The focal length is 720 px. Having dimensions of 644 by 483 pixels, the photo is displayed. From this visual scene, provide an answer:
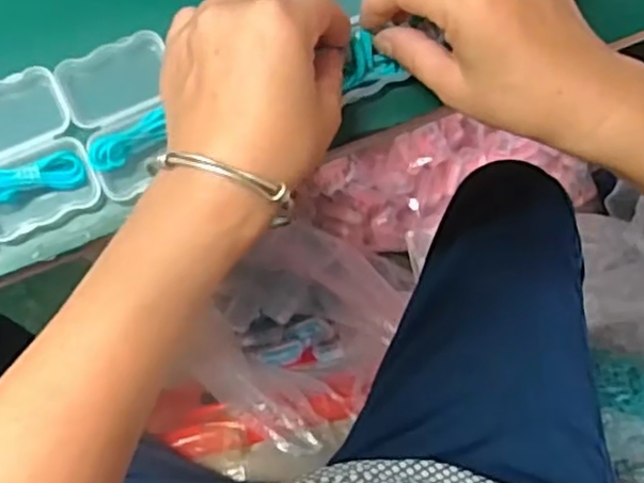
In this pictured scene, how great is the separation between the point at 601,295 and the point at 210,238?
0.938 metres

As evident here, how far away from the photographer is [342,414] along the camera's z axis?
0.573 meters

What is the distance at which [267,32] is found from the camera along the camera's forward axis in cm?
27.6

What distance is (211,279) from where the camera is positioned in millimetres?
274

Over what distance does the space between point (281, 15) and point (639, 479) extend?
0.862m

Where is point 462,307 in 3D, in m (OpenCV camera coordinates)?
(0.108, 0.051, 0.551)

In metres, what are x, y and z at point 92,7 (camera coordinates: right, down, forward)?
(-0.124, -0.127, 0.390)

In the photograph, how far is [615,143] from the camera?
0.995 feet

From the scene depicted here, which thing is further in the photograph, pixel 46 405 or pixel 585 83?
pixel 585 83

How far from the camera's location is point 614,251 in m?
1.064

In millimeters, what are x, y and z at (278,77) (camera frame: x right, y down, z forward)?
(-17, -64, 277)

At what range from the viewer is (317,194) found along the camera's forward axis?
989 mm

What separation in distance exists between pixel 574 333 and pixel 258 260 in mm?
391

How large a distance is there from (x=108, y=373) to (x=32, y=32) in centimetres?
21.8

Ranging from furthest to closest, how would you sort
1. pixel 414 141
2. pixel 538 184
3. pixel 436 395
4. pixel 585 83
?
pixel 414 141
pixel 538 184
pixel 436 395
pixel 585 83

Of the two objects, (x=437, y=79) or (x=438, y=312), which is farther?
(x=438, y=312)

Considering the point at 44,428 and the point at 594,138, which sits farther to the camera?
the point at 594,138

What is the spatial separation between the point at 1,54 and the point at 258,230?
0.200 m

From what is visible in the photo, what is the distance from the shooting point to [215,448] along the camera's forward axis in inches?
22.01

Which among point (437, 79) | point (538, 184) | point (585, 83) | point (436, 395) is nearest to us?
point (585, 83)

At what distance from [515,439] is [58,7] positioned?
1.292 ft

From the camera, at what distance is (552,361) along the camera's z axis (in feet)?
1.744

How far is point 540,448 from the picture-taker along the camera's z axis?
491 mm
